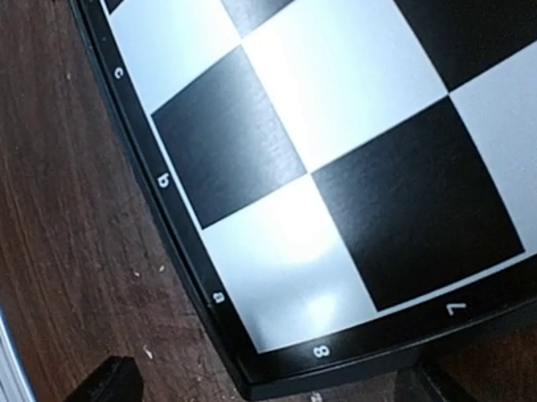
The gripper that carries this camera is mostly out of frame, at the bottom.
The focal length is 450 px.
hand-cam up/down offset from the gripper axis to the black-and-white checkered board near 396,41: Up 2.9 inches.
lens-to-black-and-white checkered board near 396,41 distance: 3.1 inches.
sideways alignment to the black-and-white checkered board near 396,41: Right 0.9 inches.
